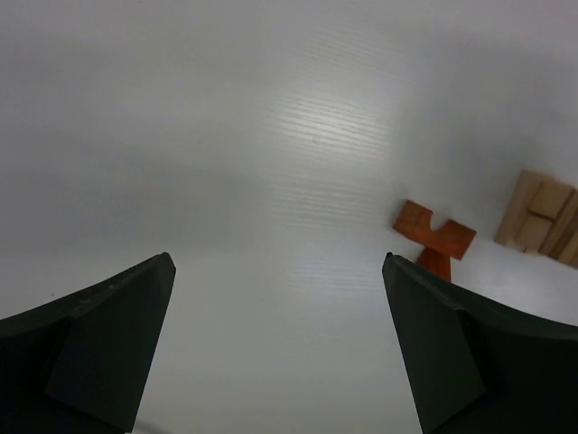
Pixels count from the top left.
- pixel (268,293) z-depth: 31.4 cm
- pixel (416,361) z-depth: 11.1 cm
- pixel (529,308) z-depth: 38.3 cm
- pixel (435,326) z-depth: 9.6 cm
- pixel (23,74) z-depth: 23.1 cm
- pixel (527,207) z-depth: 32.7 cm
